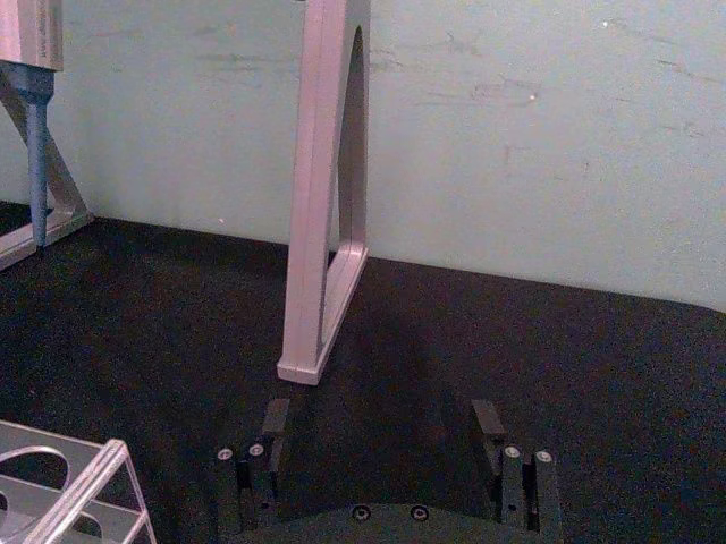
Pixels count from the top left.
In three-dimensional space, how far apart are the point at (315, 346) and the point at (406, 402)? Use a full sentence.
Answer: The segment joining the point at (315, 346) and the point at (406, 402) has a length of 6.2 centimetres.
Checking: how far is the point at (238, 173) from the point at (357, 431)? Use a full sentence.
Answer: The point at (357, 431) lies at a distance from the point at (238, 173) of about 27.3 centimetres.
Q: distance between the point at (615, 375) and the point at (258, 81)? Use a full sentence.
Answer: The distance separating the point at (615, 375) and the point at (258, 81) is roughly 35.0 centimetres.
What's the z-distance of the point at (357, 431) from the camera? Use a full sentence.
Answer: The camera is separated from the point at (357, 431) by 24.0 centimetres.
